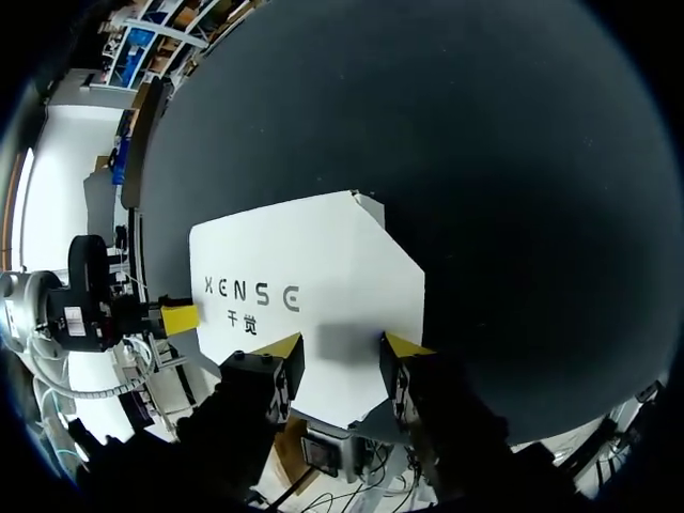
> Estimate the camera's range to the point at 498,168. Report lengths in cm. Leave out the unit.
10.6
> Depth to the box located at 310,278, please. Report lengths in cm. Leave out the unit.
12.6
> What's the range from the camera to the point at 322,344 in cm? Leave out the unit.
12.4
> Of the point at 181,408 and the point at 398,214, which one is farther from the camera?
point at 181,408
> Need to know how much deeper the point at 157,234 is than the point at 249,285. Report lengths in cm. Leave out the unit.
23.4
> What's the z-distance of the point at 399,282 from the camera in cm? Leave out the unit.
11.5
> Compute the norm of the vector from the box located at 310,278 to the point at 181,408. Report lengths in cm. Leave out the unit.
375.1
